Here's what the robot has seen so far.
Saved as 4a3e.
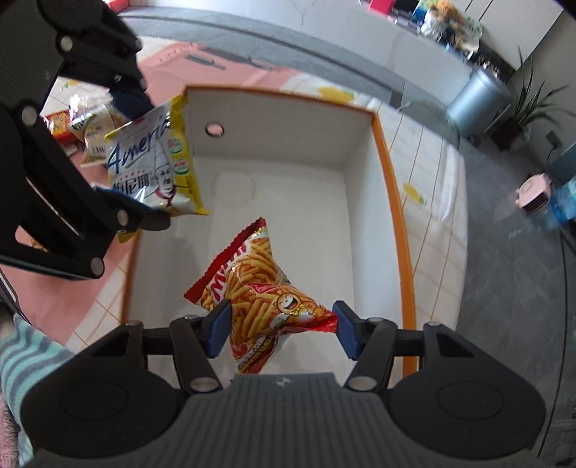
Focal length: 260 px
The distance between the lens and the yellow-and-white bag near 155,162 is 13.1cm.
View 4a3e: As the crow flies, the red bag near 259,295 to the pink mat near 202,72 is 44.4cm.
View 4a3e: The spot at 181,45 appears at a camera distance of 42.7cm.
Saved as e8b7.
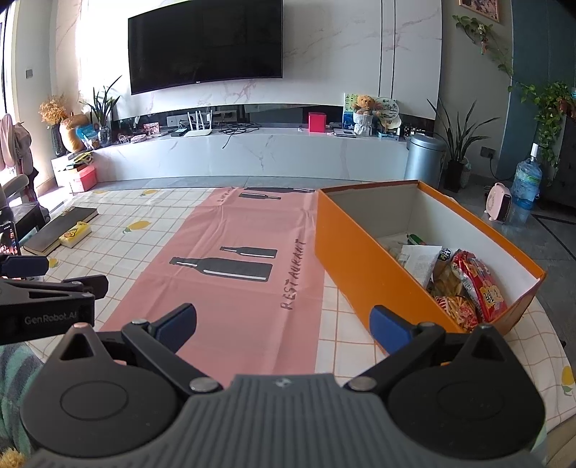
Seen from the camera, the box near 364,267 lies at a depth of 29.9cm.
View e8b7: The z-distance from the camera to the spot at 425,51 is 139.1cm.
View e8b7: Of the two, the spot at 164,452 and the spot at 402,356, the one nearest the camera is the spot at 164,452.
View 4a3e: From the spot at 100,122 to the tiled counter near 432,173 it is 52.0cm.
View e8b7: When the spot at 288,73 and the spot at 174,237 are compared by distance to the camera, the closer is the spot at 174,237.
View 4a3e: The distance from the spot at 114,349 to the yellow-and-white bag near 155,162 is 10.2cm.
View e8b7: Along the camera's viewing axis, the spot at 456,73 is 144.0cm out.
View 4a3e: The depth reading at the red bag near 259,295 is 12.6cm.
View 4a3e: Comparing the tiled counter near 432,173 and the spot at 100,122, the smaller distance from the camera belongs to the spot at 100,122.
